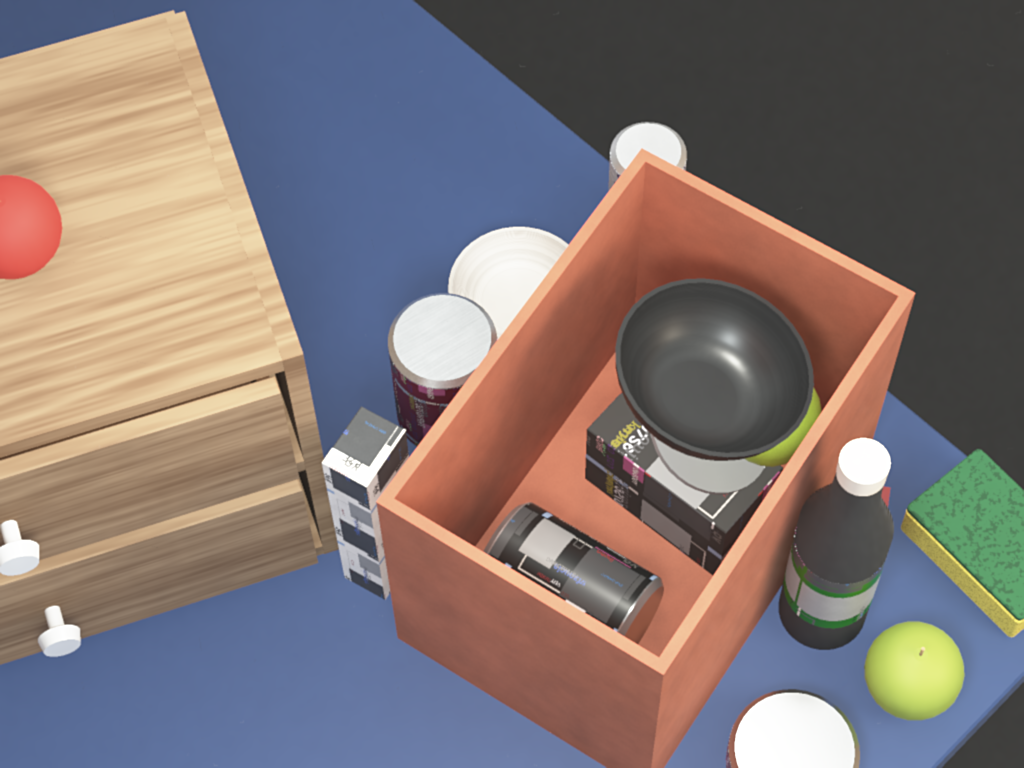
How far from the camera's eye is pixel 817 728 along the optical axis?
145.6cm

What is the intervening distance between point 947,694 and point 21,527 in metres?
0.60

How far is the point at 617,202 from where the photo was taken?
4.704ft

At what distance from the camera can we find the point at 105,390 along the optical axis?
1.30m

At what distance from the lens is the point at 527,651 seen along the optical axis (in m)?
1.39

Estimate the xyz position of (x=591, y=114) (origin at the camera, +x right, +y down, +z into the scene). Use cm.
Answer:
(9.1, -30.7, 255.4)

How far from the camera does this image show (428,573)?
138.0 cm

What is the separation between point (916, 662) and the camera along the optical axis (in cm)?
145.0

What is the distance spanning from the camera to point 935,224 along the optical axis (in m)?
2.48

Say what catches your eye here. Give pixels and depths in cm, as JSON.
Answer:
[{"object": "can", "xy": [435, 356], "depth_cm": 150.3}, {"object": "sponge", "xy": [976, 536], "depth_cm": 151.6}]

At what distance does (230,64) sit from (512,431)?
1.458 ft

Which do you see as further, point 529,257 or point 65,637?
point 529,257

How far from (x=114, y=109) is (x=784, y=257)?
43.3cm

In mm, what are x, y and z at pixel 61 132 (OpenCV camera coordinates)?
(-279, -155, 1385)

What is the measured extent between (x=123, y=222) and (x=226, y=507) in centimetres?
19.9

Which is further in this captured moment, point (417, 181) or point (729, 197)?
point (417, 181)

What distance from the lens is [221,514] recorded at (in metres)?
1.43

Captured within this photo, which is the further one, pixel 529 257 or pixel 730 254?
pixel 529 257
